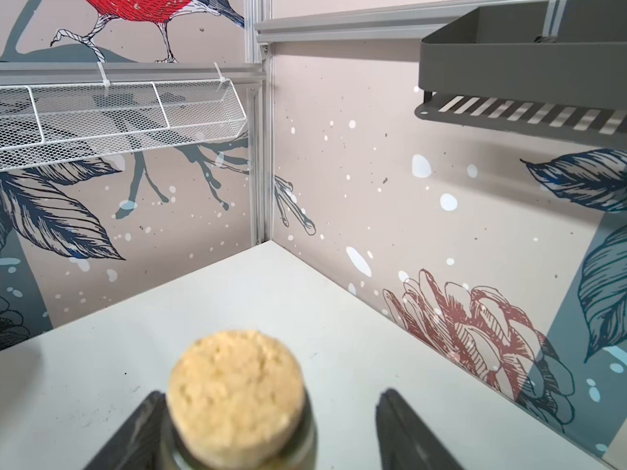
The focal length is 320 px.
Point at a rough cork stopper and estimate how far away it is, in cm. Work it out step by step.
Position in the image: (235, 387)
Edges: (197, 341), (276, 452)
Apparent size = √((276 − 197)² + (452 − 341)²) = 136 px
True size ≈ 2.2 cm
Distance = focal length × true size ÷ apparent size = 320 × 2.2 ÷ 136 = 5.2 cm
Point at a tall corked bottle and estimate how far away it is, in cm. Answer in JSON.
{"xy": [261, 451], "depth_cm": 4.7}
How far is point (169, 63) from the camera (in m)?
0.562
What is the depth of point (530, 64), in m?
0.220
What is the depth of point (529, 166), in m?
0.372
